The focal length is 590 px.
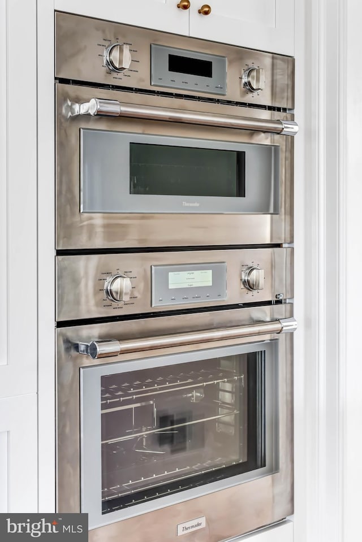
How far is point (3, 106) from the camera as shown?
105cm

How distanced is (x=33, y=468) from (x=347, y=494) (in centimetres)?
80

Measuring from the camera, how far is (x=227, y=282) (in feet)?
4.46

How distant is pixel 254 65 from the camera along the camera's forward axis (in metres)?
1.39

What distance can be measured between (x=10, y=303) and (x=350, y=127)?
0.91 m

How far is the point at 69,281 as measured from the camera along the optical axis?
1.14 meters

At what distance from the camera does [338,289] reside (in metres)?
1.45

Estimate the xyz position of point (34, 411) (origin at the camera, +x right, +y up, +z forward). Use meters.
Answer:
(-0.28, -0.26, 1.10)

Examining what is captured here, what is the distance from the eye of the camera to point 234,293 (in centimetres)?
138

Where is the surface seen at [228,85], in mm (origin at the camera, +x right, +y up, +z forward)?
(109, 426, 1346)

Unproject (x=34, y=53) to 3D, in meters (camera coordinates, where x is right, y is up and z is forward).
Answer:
(-0.27, 0.40, 1.08)

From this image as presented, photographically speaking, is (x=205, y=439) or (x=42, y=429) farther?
(x=205, y=439)

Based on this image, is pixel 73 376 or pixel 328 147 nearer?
pixel 73 376

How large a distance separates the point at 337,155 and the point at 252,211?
0.26 meters

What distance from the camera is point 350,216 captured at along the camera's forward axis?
145cm

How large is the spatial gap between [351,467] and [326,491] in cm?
10

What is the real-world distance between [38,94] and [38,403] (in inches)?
22.7

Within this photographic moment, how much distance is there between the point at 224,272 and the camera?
1.35 metres

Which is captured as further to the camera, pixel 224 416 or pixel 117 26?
pixel 224 416

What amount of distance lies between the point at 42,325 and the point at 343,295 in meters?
0.75

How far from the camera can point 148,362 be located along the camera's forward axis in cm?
124
